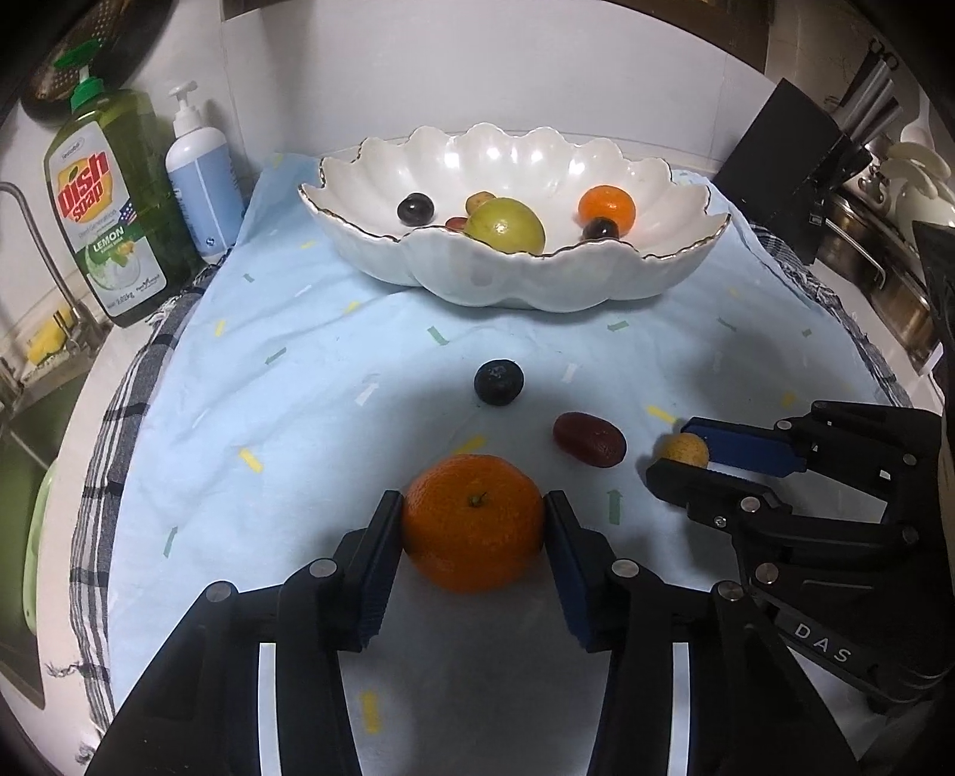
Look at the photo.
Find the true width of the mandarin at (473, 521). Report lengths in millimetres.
42 mm wide.

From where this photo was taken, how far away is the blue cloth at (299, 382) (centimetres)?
Somewhere near 16.8 cm.

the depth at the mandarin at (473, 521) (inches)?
Its depth is about 3.8 in.

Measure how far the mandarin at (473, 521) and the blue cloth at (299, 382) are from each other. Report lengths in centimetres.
Roughly 12.1 cm in a straight line.

